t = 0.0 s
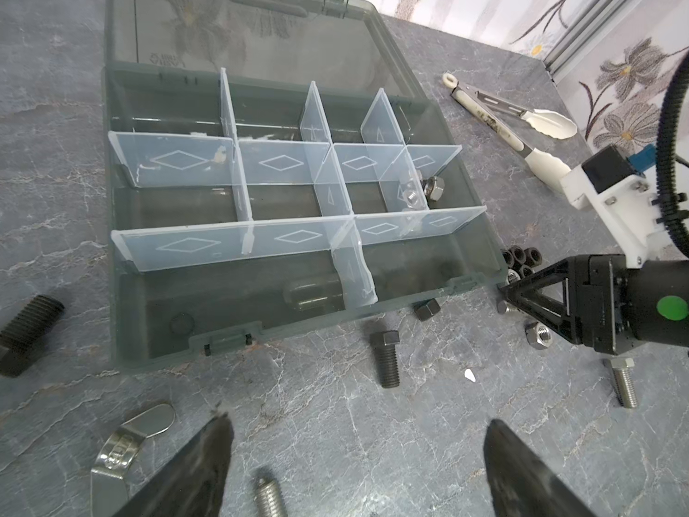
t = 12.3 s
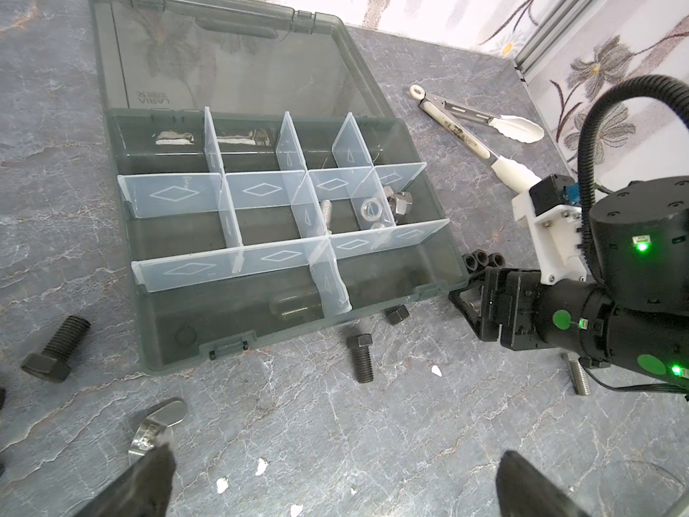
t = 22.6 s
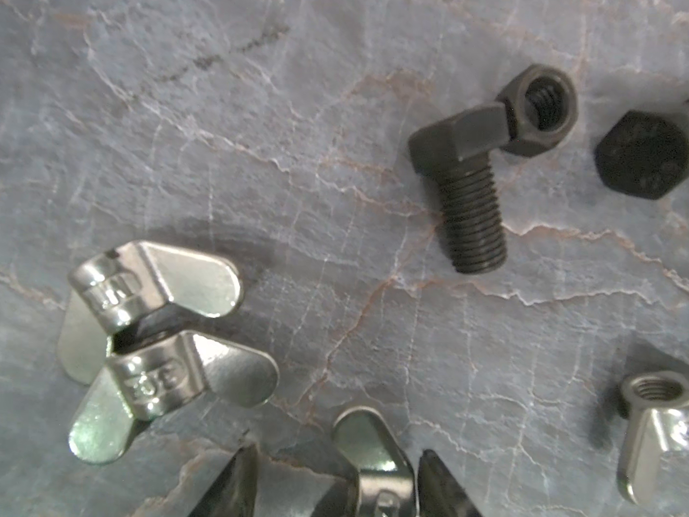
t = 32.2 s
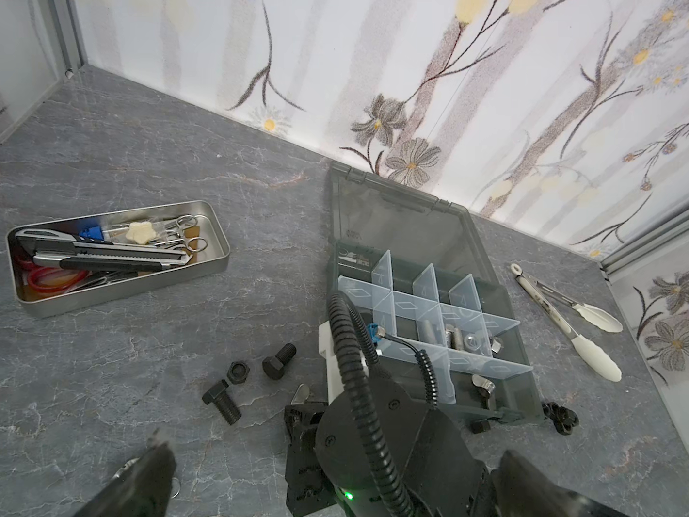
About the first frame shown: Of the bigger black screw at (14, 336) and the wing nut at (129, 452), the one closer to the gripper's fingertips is the wing nut.
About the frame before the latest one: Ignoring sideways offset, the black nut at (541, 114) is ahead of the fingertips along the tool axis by 1.9 inches.
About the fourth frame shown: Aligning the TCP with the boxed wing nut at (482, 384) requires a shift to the right.
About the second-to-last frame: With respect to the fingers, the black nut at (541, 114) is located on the right.
